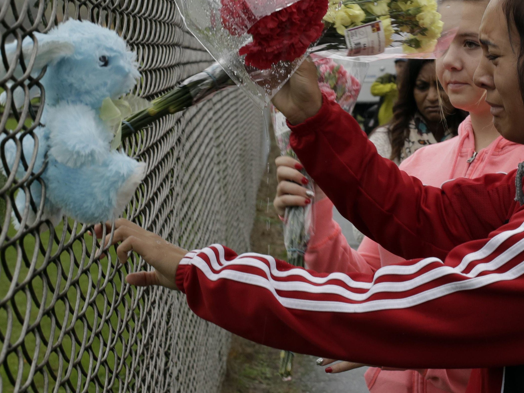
Point <123, 170> vs the green flower stem at <179, 98>: is the first one farther from the camera? Reply YES or NO. -> NO
What is the depth value of the yellow flower bouquet at <384, 6>? -> 148.1 cm
How far away does the bouquet of red carnation at <279, 23> sit from the point where this was shot? -> 134.5 cm
